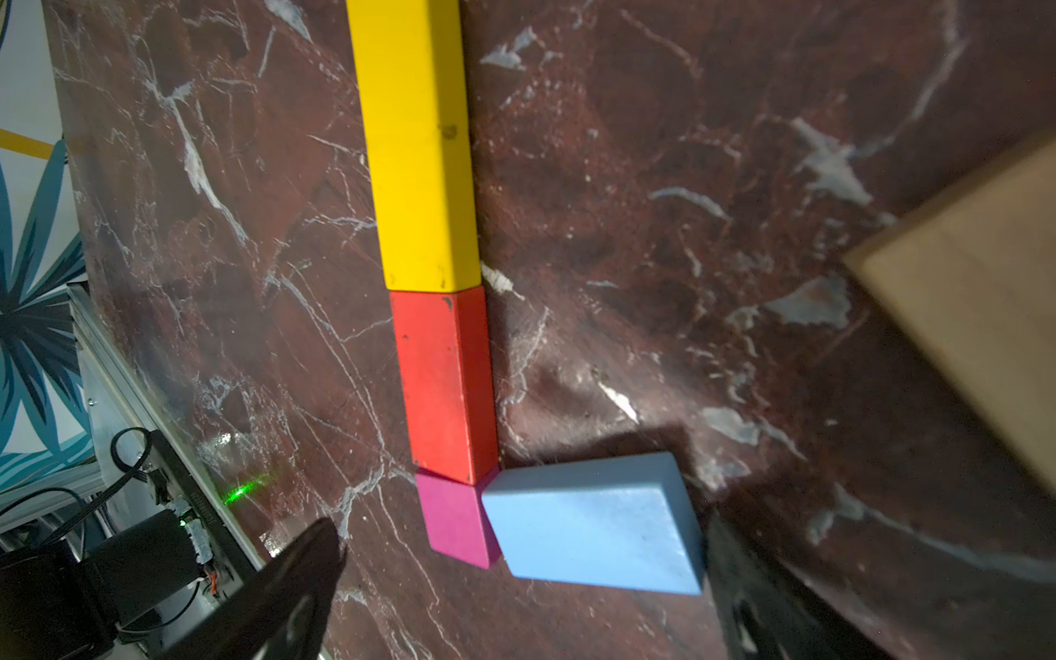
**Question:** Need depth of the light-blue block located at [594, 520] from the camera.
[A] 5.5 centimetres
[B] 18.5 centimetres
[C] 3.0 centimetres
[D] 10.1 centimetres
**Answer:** [D] 10.1 centimetres

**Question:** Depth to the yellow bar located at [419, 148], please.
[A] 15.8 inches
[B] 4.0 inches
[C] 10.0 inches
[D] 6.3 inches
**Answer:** [B] 4.0 inches

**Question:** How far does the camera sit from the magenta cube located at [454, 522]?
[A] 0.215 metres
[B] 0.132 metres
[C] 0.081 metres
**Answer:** [B] 0.132 metres

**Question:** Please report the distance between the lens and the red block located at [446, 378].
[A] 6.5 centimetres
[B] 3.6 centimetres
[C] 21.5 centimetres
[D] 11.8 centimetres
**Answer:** [D] 11.8 centimetres

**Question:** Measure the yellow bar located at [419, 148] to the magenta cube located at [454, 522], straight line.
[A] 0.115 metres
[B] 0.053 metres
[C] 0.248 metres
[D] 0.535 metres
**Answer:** [A] 0.115 metres

